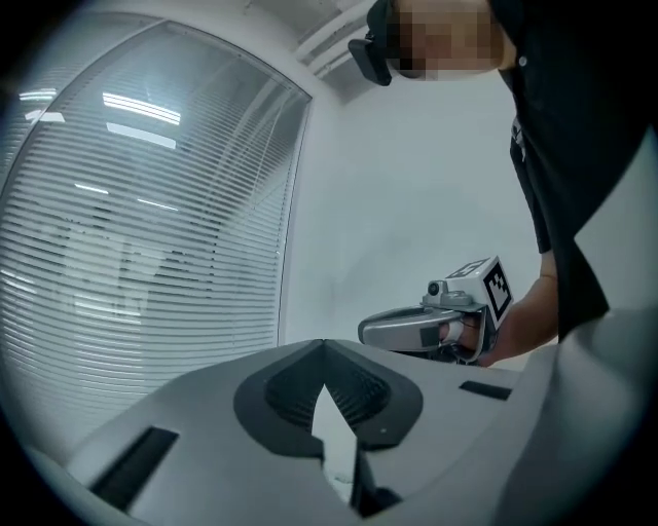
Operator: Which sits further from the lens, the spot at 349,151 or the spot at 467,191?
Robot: spot at 349,151
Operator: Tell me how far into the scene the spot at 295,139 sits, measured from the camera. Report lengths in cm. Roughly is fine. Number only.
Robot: 68
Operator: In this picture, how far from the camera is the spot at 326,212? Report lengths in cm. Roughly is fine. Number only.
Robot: 65
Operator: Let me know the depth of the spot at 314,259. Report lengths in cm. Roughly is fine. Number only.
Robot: 64
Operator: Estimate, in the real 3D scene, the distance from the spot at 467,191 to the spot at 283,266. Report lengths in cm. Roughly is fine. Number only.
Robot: 79
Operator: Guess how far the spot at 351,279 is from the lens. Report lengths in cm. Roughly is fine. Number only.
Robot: 57
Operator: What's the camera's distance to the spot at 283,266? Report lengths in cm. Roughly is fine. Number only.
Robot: 59
